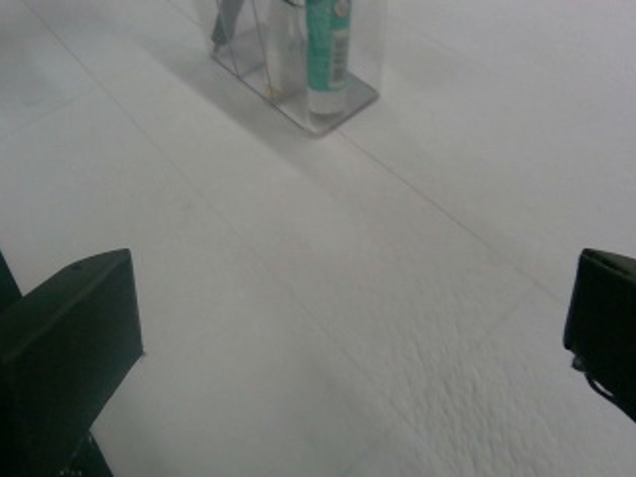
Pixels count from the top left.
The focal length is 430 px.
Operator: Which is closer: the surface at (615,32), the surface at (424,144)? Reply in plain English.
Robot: Looks like the surface at (424,144).
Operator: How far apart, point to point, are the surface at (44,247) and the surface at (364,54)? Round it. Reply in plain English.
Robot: Roughly 22 centimetres in a straight line.
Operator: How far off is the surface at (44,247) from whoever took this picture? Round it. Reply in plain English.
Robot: 24 centimetres from the camera.
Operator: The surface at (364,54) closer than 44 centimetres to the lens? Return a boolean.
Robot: true
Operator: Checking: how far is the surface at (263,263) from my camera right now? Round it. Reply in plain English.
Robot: That's 23 centimetres.
